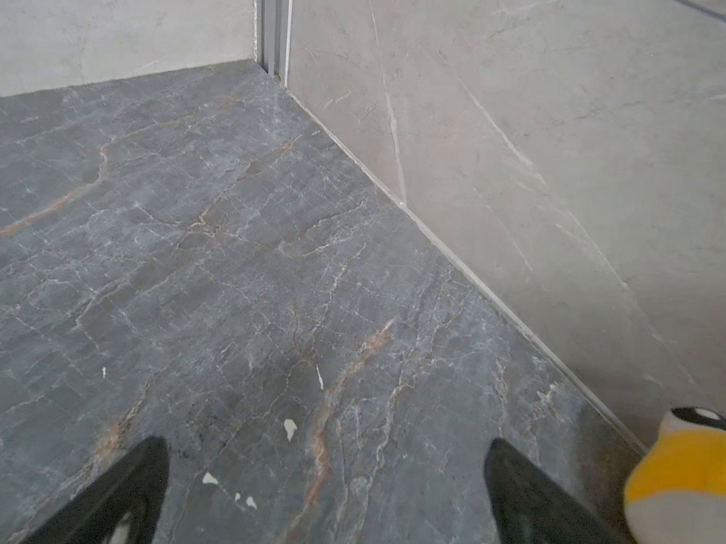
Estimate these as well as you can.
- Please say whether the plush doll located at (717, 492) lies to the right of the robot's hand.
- yes
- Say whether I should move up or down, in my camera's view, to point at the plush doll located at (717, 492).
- down
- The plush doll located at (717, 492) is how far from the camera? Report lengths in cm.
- 15.6 centimeters
